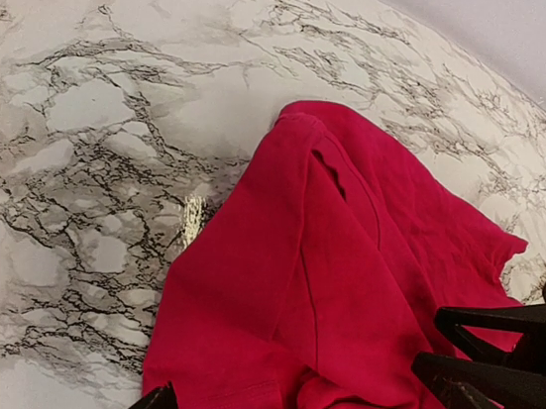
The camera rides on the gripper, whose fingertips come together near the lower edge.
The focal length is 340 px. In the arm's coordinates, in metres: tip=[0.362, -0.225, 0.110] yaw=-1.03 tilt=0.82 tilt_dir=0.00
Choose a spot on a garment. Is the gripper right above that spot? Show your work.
Garment: at (300, 302)
Going straight down, the gripper lands at: (231, 368)
Error right in the picture ≈ 0.027 m
Error up in the picture ≈ 0.037 m
Picture right, in the arm's axes = (cos(yaw), sin(yaw)) = (cos(-1.03), sin(-1.03)) = (0.515, -0.857)
Picture up, in the arm's axes = (-sin(yaw), cos(yaw)) = (0.857, 0.515)
Move = error right × picture right + error up × picture up = 0.027 × (0.515, -0.857) + 0.037 × (0.857, 0.515) = (0.046, -0.004) m
Goal = tip + move = (0.362, -0.225) + (0.046, -0.004) = (0.408, -0.229) m
Length of the move = √(0.046² + (-0.004)²) = 0.046 m
Lined up (within 0.02 m)? 0.046 ≥ 0.02, so no
